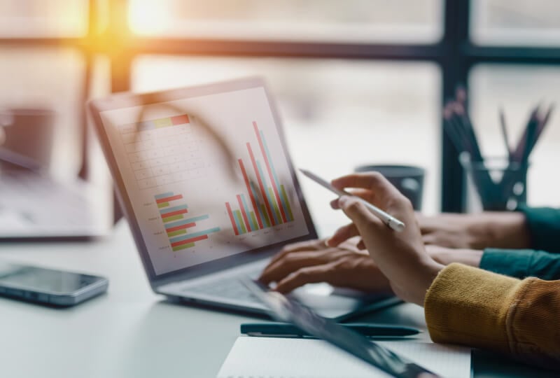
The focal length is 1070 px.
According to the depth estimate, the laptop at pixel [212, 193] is 114.7 cm from the camera.
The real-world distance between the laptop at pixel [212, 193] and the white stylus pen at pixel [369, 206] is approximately 18.0 cm.
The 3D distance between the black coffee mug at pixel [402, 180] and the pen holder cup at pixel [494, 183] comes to 14.0 cm.
